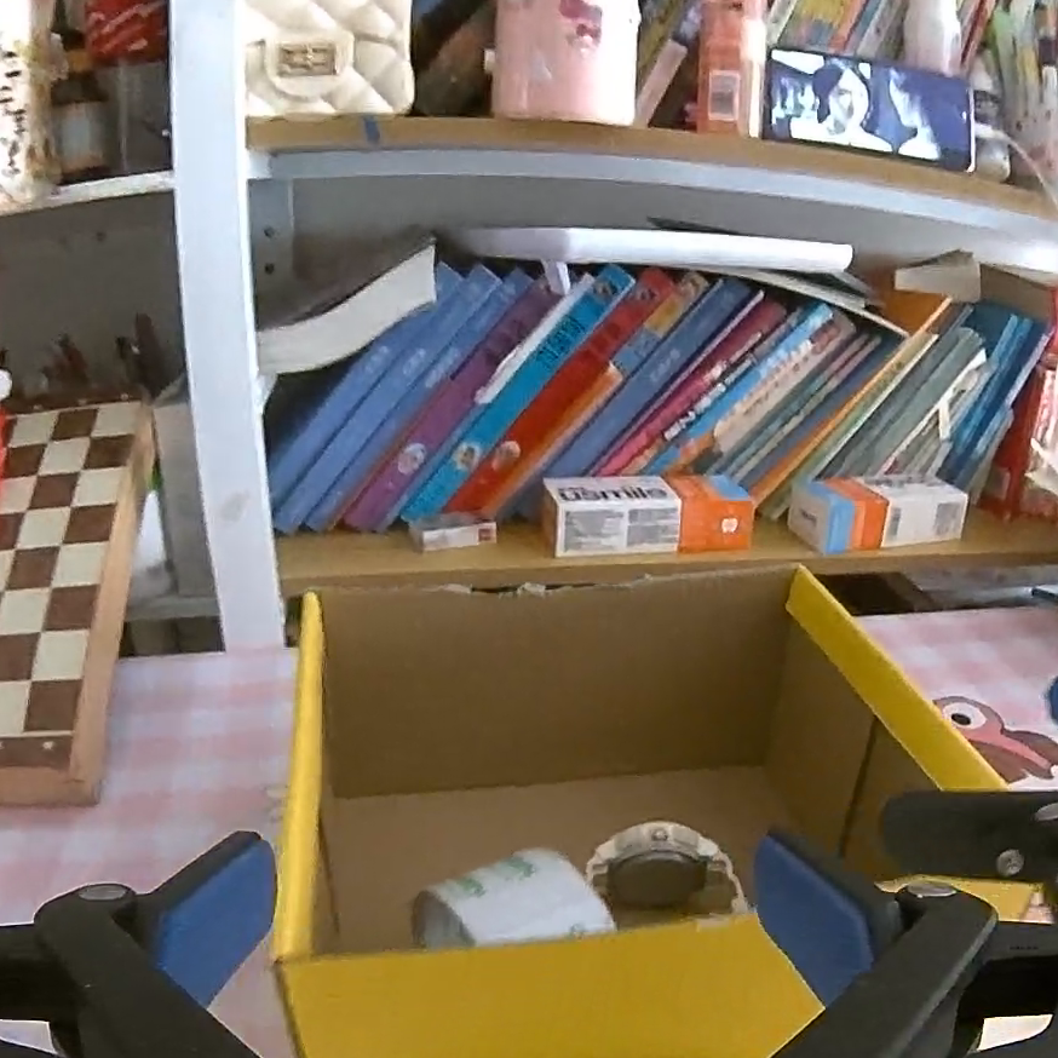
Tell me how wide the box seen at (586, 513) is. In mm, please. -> I'd put it at 55 mm.
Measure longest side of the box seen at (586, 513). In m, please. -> close to 0.153 m
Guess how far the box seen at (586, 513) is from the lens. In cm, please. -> 61.0 cm or so.
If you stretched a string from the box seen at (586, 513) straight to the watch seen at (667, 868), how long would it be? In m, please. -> Roughly 0.302 m.
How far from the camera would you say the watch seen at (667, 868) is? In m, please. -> 0.365 m, roughly.
